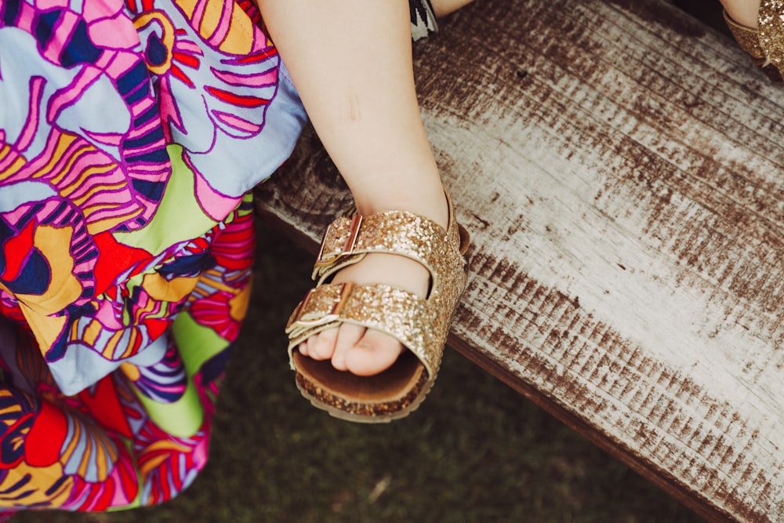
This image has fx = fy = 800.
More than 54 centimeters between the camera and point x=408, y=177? no
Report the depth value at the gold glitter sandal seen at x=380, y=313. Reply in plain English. Its depth is about 33.2 centimeters.
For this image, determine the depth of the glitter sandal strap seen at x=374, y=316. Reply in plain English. It's about 33.2 centimeters away.
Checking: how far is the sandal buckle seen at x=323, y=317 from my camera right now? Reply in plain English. Roughly 33.8 centimeters.
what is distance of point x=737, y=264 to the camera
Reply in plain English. Looks like 38.4 centimeters.
